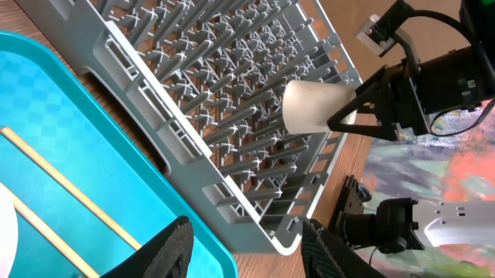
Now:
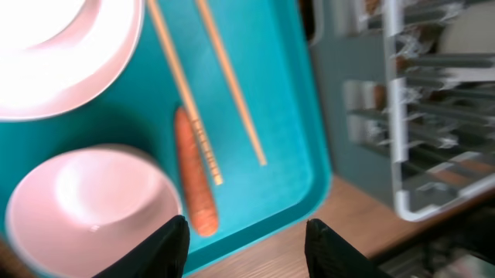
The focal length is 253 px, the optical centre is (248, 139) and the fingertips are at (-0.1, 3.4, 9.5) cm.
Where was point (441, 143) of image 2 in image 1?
[277, 194]
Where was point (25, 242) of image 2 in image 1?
out of view
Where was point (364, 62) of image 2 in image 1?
[205, 174]
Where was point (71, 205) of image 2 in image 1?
out of view
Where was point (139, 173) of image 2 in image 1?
out of view
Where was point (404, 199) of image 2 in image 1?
[279, 242]
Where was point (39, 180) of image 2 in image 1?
out of view
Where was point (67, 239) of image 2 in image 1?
out of view
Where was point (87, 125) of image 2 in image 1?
out of view
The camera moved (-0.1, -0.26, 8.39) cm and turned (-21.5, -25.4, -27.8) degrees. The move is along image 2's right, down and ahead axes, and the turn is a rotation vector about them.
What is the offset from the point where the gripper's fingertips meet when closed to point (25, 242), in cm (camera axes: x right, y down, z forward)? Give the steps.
Match in image 1: out of view, so can't triangulate
Depth by eye ≈ 18.8 cm
Right of the camera ≈ -16.8 cm
Down from the camera ≈ 7.7 cm
From the fingertips = (right, down, depth) − fingertips = (-16.8, 7.7, 18.8) − (-0.1, 3.4, 9.5) = (-16.7, 4.3, 9.3) cm
Would closing now pinch that exact spot? no
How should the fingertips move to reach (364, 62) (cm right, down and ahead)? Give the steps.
Match in image 1: (205, 174)
Lens distortion: small, but the shift is too small to rely on once the turn is undone
Depth by eye ≈ 18.5 cm
Right of the camera = (x − centre x) × depth ÷ focal length = (364 − 248) × 18.5 ÷ 253 = 8.5 cm
Down from the camera = (y − centre y) × depth ÷ focal length = (62 − 139) × 18.5 ÷ 253 = -5.6 cm
From the fingertips = (right, down, depth) − fingertips = (8.5, -5.6, 18.5) − (-0.1, 3.4, 9.5) = (8.6, -9.0, 9.0) cm
Would closing now pinch that exact spot? no
